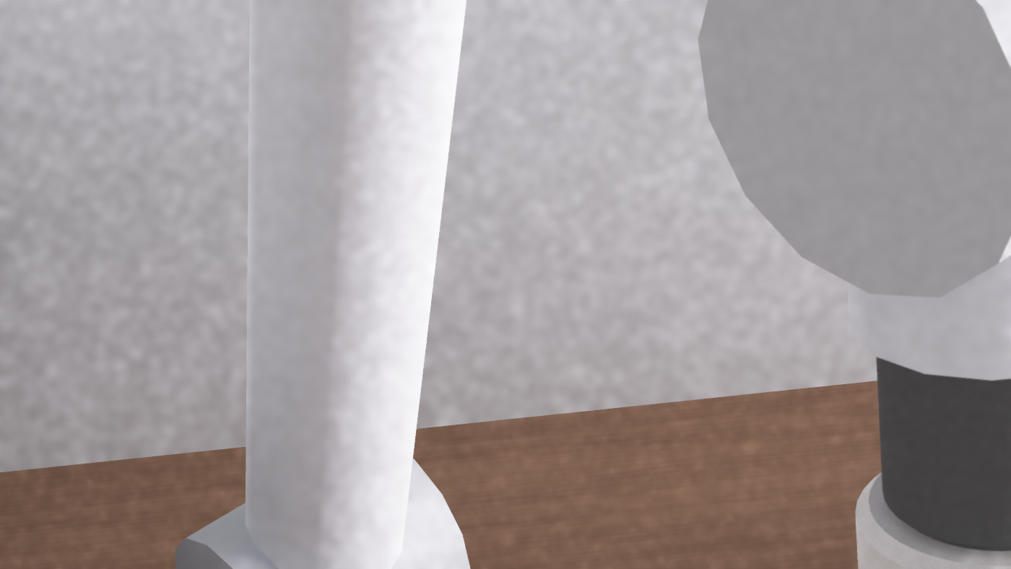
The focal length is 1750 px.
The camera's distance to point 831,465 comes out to 108 cm.
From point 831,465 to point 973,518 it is 68 cm.
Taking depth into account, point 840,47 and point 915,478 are 11 cm apart.
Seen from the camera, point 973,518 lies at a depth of 41 cm.
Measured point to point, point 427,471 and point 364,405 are 46 cm apart.
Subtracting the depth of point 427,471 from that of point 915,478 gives -67 cm.
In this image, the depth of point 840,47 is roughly 36 cm.
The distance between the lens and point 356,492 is 67 cm.
